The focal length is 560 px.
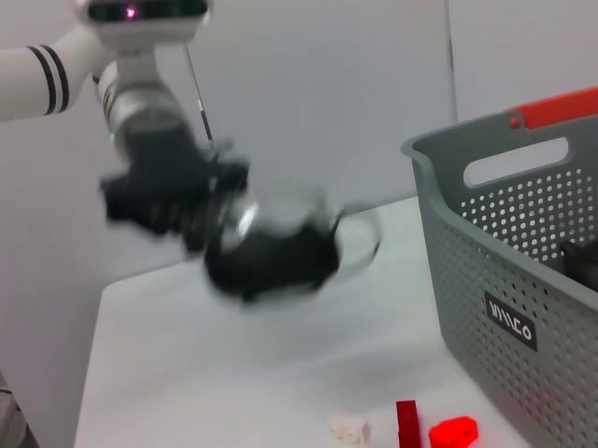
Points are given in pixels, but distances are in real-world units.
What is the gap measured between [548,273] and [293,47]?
0.600 m

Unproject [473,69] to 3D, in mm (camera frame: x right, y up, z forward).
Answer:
(260, 242, 879)

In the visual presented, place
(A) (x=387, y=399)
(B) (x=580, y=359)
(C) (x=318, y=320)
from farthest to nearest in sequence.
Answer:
(C) (x=318, y=320) > (A) (x=387, y=399) > (B) (x=580, y=359)

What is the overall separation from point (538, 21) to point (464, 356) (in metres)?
0.611

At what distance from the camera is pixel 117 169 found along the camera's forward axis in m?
0.837

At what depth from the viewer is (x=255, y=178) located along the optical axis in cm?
88.4

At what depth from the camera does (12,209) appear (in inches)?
32.39

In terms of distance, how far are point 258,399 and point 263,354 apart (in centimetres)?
7.3

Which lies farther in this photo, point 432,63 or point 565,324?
point 432,63

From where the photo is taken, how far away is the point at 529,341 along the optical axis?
0.366m

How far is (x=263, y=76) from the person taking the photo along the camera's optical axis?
0.831 m

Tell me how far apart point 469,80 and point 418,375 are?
0.537m

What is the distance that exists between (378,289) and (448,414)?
0.229 metres

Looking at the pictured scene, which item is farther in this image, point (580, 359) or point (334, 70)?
point (334, 70)

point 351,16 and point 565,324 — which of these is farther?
point 351,16

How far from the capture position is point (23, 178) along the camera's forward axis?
2.667ft

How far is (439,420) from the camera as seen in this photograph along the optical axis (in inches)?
18.25

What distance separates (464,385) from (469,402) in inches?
0.88

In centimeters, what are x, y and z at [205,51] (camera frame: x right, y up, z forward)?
(-14.1, 24.7, 80.4)

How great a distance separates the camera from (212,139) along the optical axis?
2.790ft

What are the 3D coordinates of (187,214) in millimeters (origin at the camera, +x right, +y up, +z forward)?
(-88, 9, 423)

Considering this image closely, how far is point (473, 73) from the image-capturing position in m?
0.882

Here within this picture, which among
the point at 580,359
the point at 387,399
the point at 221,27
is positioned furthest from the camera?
the point at 221,27
